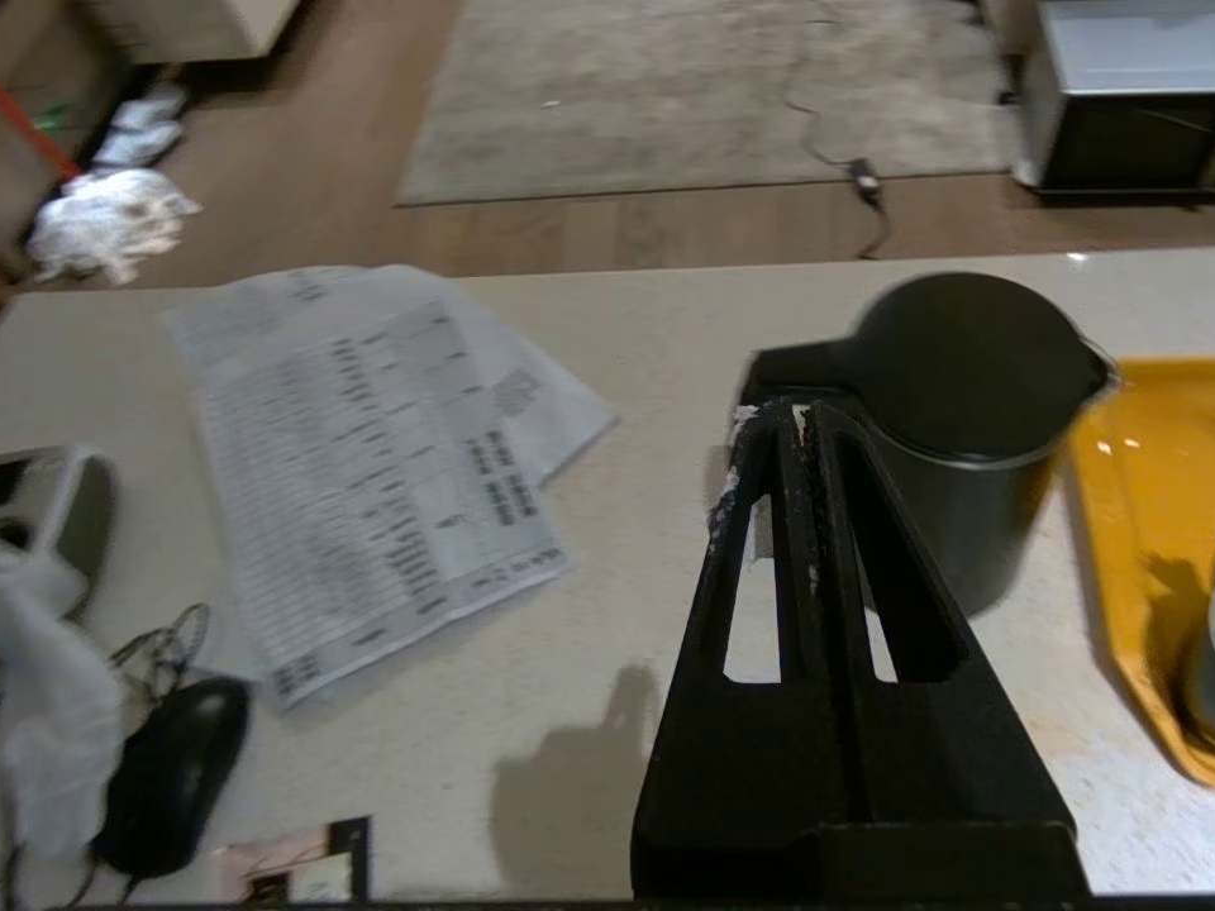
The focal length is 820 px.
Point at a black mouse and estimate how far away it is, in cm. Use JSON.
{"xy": [180, 754], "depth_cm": 47.5}
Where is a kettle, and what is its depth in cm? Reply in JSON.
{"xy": [967, 365], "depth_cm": 38.9}
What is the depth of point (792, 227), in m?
1.892
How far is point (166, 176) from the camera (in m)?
2.085
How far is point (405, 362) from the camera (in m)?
0.654
